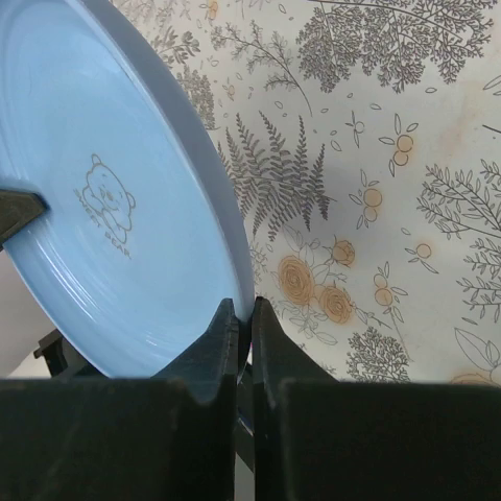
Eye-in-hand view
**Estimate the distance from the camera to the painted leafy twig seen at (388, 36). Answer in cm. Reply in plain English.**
The estimated depth of the painted leafy twig seen at (388, 36) from the camera is 21.1 cm.

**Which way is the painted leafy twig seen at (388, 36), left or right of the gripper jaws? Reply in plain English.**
Relative to the gripper, the painted leafy twig seen at (388, 36) is on the right.

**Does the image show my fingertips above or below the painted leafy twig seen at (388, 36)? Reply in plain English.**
The fingertips appear below the painted leafy twig seen at (388, 36) in the image.

